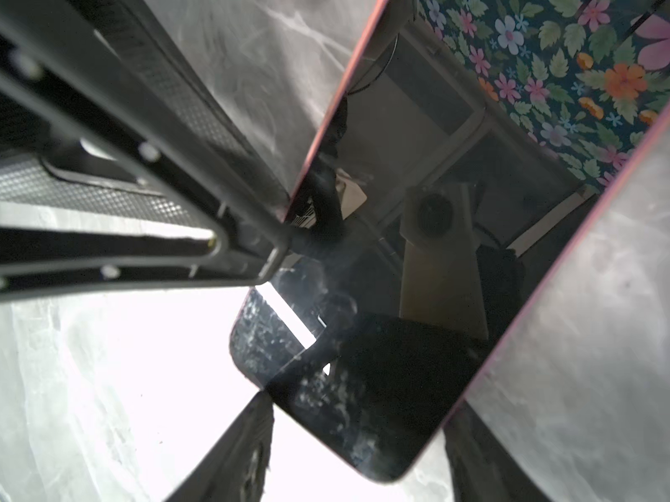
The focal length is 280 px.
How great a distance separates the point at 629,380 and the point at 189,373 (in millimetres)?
159

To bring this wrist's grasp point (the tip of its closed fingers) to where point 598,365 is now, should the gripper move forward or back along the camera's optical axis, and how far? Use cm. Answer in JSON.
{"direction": "back", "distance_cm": 1.7}

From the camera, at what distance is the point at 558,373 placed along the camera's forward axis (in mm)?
82

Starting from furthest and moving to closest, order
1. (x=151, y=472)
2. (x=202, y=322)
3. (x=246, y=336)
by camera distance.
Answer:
(x=151, y=472) > (x=202, y=322) > (x=246, y=336)

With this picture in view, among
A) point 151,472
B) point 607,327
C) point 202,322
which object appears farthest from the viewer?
point 151,472

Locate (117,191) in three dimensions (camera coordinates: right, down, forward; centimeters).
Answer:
(-5.6, -1.5, 7.6)

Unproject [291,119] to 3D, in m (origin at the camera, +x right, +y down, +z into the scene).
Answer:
(-0.015, -0.043, 0.098)

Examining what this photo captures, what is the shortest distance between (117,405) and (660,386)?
216 millimetres

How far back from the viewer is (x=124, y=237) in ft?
0.210

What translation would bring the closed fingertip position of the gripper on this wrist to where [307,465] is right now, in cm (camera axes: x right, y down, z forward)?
(-1.6, 3.4, 2.2)

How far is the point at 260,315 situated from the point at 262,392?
0.077 feet

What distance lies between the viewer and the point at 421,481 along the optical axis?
4.01 inches

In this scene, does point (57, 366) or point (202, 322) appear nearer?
point (202, 322)

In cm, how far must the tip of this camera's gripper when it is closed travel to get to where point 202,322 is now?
7.0

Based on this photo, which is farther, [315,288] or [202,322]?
[202,322]

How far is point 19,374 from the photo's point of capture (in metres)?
0.172

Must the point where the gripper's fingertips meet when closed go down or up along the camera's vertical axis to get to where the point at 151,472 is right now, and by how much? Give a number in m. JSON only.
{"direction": "down", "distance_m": 0.054}

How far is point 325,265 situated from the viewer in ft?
0.298

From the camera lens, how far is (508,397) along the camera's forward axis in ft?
0.288

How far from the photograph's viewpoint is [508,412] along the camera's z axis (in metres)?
0.088

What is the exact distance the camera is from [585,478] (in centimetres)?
8.4

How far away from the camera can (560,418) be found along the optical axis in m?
0.084

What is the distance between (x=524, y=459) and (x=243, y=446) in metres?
0.087

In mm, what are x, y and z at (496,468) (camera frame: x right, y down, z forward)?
(39, 48, 66)

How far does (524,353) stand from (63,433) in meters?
0.230

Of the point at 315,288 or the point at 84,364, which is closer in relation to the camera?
the point at 315,288

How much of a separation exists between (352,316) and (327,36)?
0.085 m
